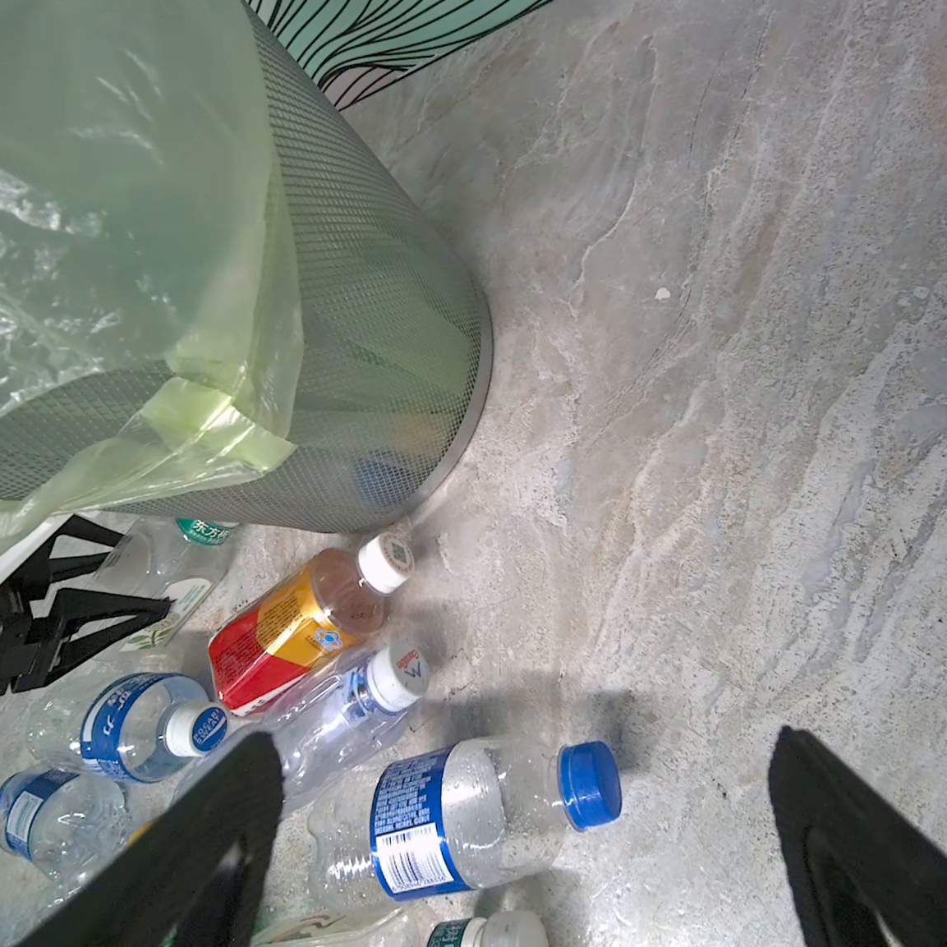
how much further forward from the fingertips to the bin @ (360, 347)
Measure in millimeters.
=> 188 millimeters.
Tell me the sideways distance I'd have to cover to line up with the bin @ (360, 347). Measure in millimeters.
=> Left 73 millimeters.
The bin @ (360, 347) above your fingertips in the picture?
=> Yes.
